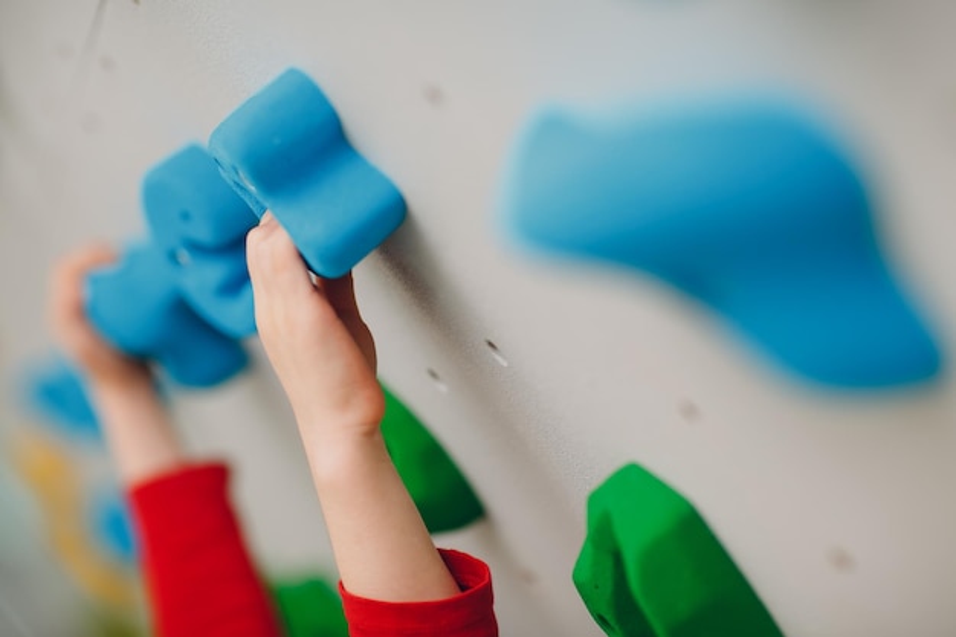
Can you estimate how long the plastic climbing grip @ x=729, y=228 is? No need to be exact. Don't use digits. twenty centimetres
Depth check: which is nearer the camera, the plastic climbing grip @ x=729, y=228 or the green climbing hold @ x=428, y=471? the plastic climbing grip
